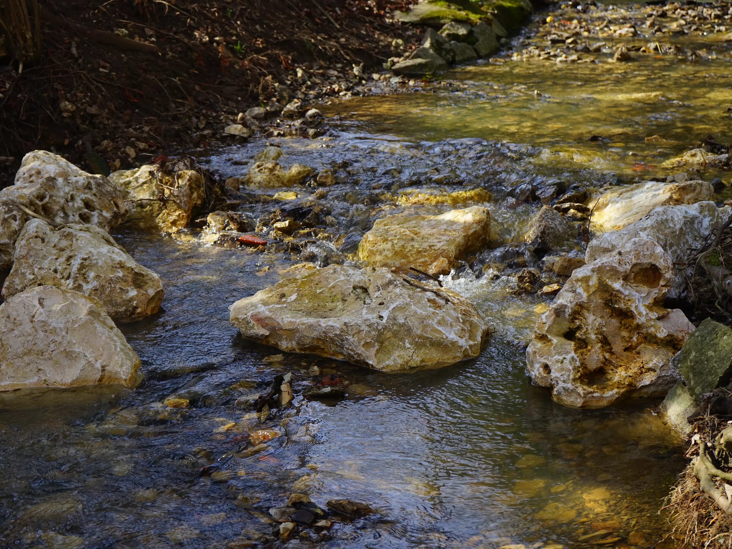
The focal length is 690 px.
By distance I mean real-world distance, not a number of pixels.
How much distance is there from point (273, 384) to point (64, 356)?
1.25 meters

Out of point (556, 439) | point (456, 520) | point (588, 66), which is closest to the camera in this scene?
point (456, 520)

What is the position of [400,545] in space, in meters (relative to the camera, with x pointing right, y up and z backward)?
(0.15, -1.13, -2.89)

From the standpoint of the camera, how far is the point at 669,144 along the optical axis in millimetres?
8083

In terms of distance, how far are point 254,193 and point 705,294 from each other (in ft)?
15.9

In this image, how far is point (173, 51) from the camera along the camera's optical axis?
10.4m

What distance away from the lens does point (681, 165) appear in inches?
290

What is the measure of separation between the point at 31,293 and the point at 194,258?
2.07m

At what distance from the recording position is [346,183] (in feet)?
25.3

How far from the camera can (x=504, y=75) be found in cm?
1236

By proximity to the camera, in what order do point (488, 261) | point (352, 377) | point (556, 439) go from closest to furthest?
1. point (556, 439)
2. point (352, 377)
3. point (488, 261)

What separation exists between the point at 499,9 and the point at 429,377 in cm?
1397

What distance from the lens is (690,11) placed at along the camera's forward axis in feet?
54.5

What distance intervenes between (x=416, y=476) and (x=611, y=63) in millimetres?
11395

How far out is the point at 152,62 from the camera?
32.7ft

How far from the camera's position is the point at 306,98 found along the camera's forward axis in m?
11.2

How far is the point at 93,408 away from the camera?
3.90 metres

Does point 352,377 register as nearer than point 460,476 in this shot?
No

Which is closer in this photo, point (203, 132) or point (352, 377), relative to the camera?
point (352, 377)

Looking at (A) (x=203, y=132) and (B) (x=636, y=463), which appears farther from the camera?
(A) (x=203, y=132)

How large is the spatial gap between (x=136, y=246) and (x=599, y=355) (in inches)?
174

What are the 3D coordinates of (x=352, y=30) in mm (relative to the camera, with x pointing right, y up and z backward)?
(-269, 4908, -13894)

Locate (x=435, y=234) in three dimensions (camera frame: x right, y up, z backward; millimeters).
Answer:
(595, 342, -5873)
